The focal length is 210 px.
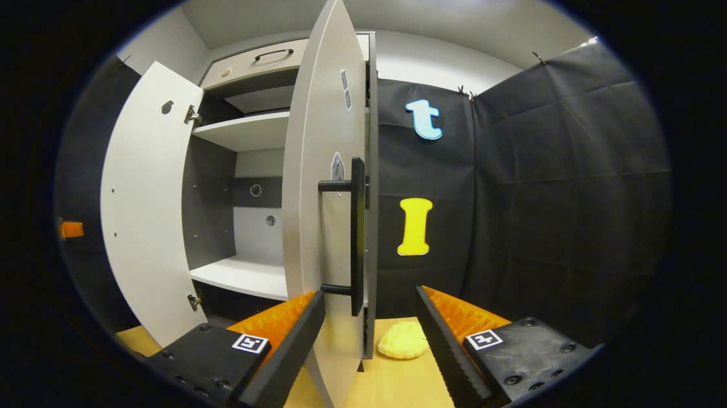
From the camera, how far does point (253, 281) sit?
1.459 ft

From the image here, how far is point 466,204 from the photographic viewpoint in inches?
40.81

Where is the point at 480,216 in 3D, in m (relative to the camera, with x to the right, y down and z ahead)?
(0.633, 0.079, 0.999)

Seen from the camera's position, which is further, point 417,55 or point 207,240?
point 417,55

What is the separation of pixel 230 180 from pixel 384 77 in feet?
3.738

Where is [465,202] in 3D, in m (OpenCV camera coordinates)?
(0.556, -0.006, 1.036)

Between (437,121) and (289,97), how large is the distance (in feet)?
2.710

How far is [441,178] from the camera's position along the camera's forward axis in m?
1.034

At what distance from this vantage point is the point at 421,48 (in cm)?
116.5

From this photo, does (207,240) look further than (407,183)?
No

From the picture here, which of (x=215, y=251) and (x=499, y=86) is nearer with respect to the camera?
(x=215, y=251)

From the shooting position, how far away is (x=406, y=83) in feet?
3.440

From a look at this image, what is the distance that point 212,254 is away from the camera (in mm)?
515

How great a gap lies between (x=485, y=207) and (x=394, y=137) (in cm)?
64.4

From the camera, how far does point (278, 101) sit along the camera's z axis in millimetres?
597

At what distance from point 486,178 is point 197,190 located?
4.129ft

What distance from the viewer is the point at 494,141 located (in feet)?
2.951

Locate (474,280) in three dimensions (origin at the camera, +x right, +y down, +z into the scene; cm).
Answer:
(61.7, 48.7, 96.7)

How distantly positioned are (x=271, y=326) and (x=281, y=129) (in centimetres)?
52.4

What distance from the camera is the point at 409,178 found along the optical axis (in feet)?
3.377

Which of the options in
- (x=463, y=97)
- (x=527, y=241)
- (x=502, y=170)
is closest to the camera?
(x=527, y=241)

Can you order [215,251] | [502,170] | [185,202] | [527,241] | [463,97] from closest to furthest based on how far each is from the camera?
[185,202], [215,251], [527,241], [502,170], [463,97]

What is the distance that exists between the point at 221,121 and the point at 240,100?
108mm
